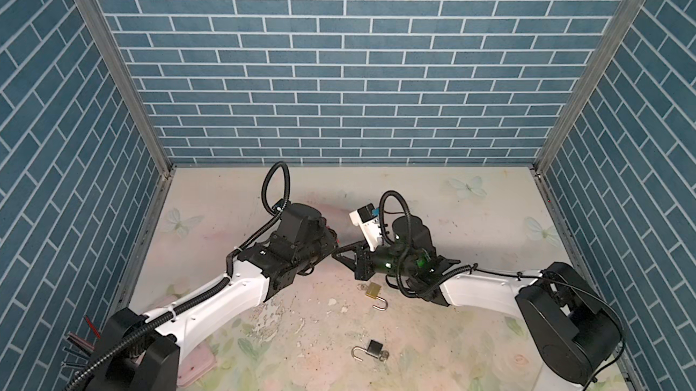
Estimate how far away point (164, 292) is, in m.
0.962
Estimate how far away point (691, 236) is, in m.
0.742
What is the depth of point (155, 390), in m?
0.430
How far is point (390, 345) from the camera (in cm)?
87.8
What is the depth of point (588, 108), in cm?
105.7
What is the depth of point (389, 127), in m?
1.162
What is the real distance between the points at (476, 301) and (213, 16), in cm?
82.9
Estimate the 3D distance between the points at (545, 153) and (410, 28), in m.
0.613
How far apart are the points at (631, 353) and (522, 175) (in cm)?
55.1
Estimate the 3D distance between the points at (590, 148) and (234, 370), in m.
1.045
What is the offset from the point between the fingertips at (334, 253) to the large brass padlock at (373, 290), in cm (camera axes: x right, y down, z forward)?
9.4, 10.2, 9.1
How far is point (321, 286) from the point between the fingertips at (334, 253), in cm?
14.7
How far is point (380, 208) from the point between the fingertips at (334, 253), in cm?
16.3
